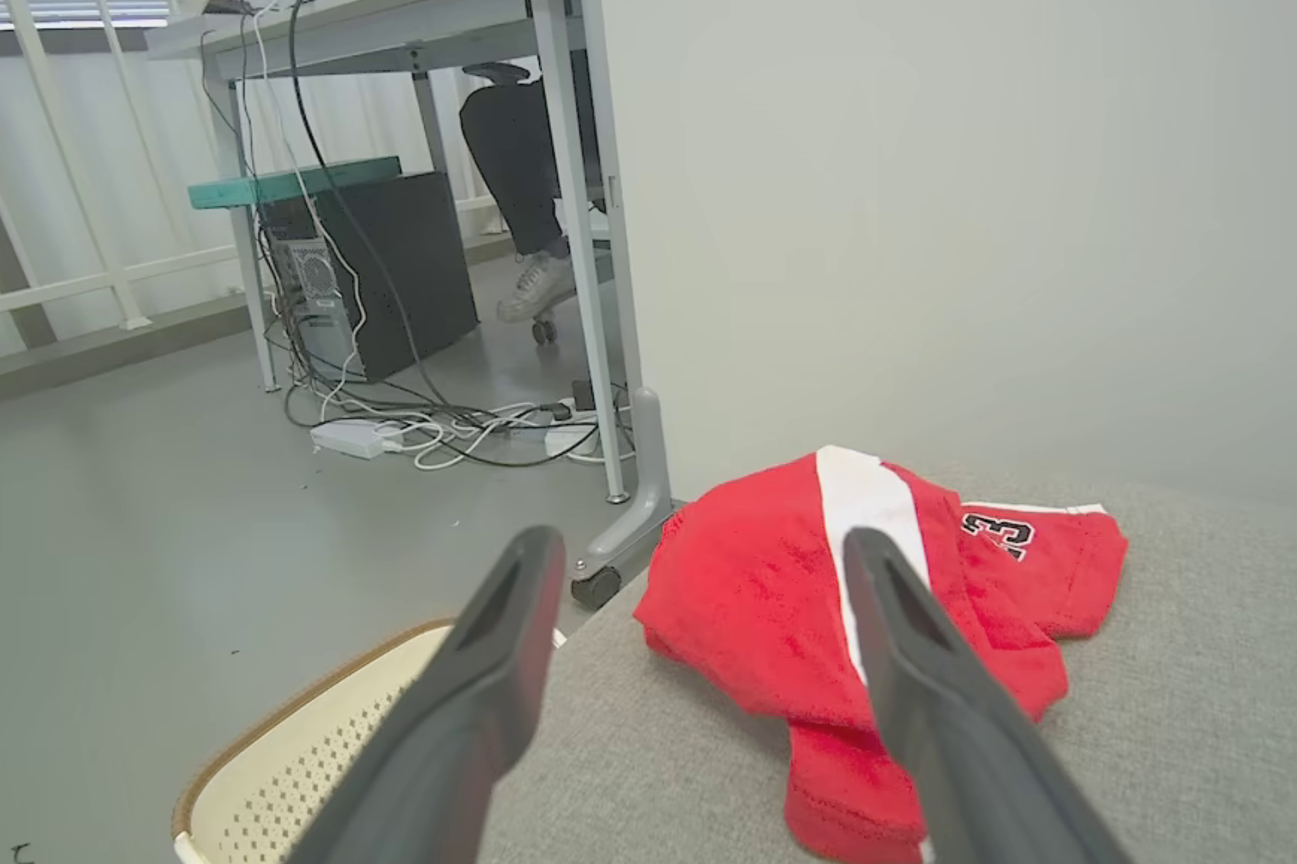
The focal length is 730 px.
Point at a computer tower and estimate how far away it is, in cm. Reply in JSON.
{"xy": [402, 208], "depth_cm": 174.5}
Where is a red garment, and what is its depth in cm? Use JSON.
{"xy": [747, 614], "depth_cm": 28.3}
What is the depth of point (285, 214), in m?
1.574
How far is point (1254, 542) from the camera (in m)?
0.356
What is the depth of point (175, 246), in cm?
221.3
